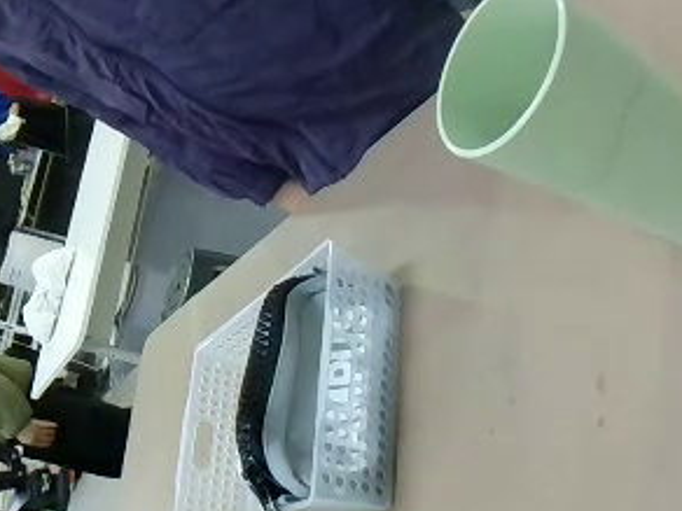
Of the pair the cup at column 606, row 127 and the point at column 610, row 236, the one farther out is the point at column 610, row 236.
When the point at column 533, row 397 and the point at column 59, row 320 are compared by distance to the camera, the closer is the point at column 533, row 397.
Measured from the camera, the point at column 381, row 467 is 59cm away.
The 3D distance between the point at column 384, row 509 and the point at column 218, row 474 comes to 22cm.
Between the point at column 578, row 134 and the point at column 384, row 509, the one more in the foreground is the point at column 578, row 134.
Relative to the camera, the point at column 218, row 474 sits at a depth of 76cm.
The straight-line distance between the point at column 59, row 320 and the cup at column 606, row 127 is 186cm.
